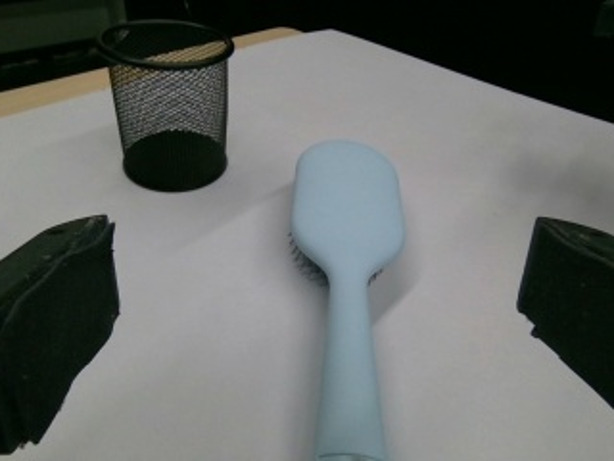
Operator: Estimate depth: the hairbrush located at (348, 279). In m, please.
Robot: Approximately 0.227 meters
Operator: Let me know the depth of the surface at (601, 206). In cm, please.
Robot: Approximately 37.1 centimeters
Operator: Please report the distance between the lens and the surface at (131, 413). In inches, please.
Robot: Approximately 7.5 inches
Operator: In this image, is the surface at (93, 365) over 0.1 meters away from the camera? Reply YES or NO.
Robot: YES
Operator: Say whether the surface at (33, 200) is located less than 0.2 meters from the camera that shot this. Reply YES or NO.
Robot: NO
